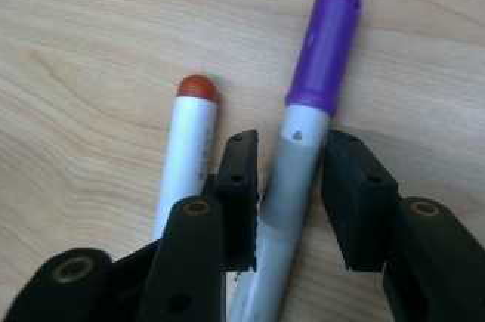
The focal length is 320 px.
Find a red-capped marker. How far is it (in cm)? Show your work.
Pixel: (191, 141)
Endpoints: (164, 155), (207, 162)
Size in pixels = √((207 - 164)² + (162 - 155)²) = 44 px
Actual size ≈ 1.5 cm
Distance = focal length × actual size / size in pixels = 320 × 1.5 / 44 = 10.9 cm
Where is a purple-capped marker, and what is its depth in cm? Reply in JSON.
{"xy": [302, 145], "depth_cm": 9.4}
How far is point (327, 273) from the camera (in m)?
0.11
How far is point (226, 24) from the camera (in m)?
0.13
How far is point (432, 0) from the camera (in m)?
0.11
